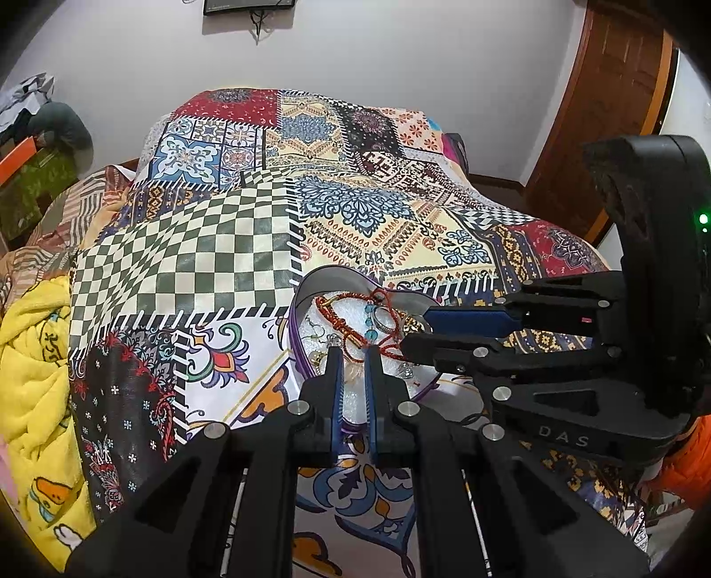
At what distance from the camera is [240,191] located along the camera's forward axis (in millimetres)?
229

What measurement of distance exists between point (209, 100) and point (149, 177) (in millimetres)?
267

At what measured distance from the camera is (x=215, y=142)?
0.413 m

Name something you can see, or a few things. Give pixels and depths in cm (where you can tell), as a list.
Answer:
- yellow blanket (31,364)
- patchwork printed sheet (213,249): 17.8 cm
- red beaded string (337,322)
- heart-shaped tin (306,284): 15.9 cm
- wooden door (600,98)

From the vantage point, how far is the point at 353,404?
0.408 feet

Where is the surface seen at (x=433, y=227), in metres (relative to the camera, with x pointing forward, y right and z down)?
(0.254, 0.075, -0.057)

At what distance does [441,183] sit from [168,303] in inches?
21.35

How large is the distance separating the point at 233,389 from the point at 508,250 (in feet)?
0.892

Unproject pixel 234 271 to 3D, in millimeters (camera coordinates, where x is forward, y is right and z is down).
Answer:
(184, -88, -11)

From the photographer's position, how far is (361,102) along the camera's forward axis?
1.194 m

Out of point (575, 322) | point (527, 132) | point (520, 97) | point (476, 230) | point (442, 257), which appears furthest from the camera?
point (527, 132)

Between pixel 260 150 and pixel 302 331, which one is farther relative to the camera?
pixel 260 150

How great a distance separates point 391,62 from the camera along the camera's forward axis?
103.5 cm

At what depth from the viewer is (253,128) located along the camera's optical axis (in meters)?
0.468

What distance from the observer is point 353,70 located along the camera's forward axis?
1.036m

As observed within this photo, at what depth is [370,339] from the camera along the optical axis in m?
0.158

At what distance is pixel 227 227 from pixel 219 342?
8.8 centimetres

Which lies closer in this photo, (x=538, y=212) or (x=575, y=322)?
(x=575, y=322)
